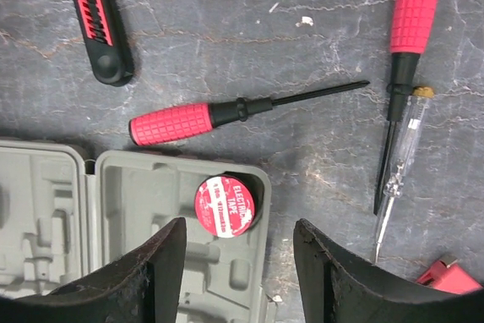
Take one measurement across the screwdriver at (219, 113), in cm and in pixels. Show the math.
True size: about 16.1 cm
Edge pixels: (129, 132), (367, 84)
Apparent size = sqrt((367 - 129)^2 + (132 - 84)^2) = 243 px
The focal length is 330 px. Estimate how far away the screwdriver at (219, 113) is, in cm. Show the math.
Distance = focal length * true size / apparent size = 330 * 16.1 / 243 = 21.9 cm
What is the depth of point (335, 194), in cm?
24.0
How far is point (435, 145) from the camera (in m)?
0.225
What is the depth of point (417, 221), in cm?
23.9
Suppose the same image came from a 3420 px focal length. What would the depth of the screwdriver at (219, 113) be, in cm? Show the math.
Distance = focal length * true size / apparent size = 3420 * 16.1 / 243 = 226.6 cm
